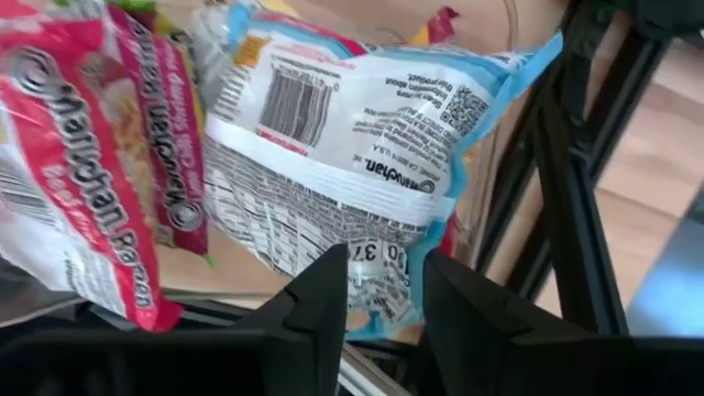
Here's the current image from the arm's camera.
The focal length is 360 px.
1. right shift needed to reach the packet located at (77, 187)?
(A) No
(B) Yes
A
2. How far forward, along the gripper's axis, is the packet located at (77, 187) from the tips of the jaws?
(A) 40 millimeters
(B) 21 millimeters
B
